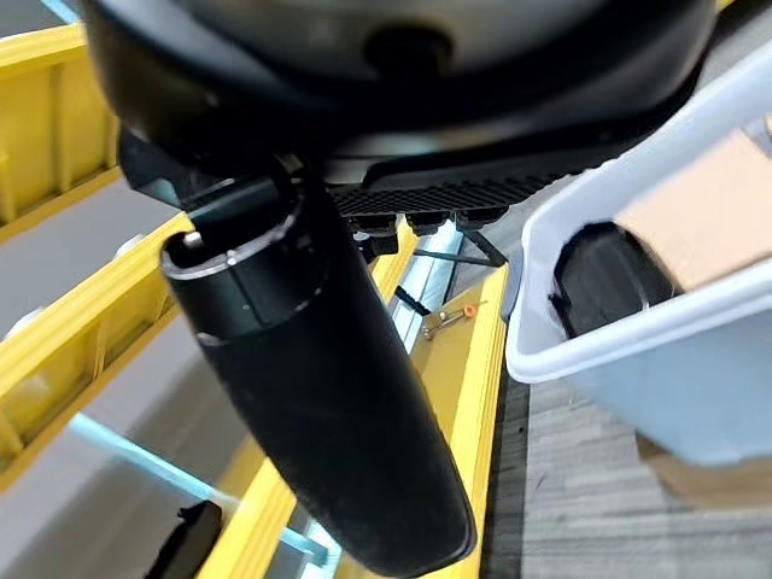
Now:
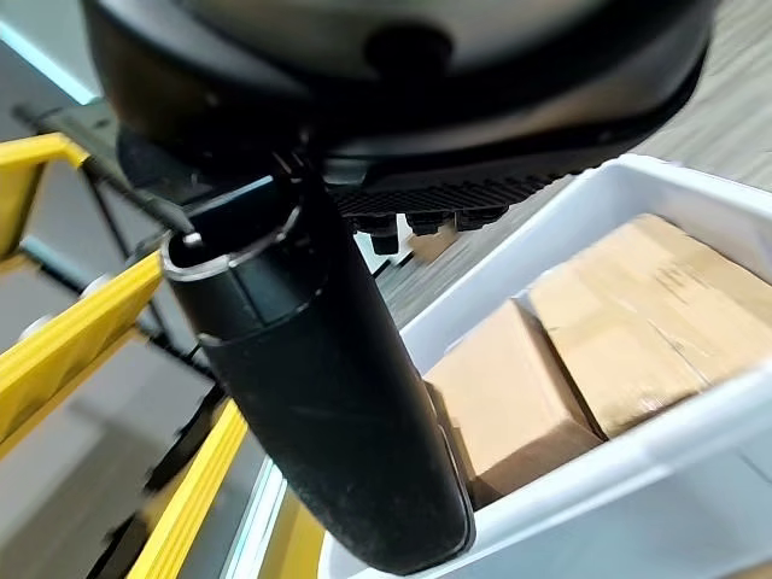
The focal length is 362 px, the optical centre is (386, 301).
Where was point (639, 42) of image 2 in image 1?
on the gripper
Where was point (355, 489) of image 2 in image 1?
on the gripper
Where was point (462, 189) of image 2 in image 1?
on the gripper
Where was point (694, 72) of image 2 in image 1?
on the gripper
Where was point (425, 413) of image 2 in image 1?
on the gripper
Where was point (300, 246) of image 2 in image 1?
on the gripper
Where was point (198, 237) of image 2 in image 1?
on the gripper
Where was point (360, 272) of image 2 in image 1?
on the gripper
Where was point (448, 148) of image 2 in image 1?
on the gripper
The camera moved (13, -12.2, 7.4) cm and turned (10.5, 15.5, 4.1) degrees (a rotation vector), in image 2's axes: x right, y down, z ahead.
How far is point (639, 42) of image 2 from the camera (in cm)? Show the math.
In image 1: it moves with the camera, so can't triangulate
Estimated depth ~ 4.6 cm
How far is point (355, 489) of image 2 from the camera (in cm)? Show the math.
In image 1: it moves with the camera, so can't triangulate
Estimated depth ~ 7.5 cm
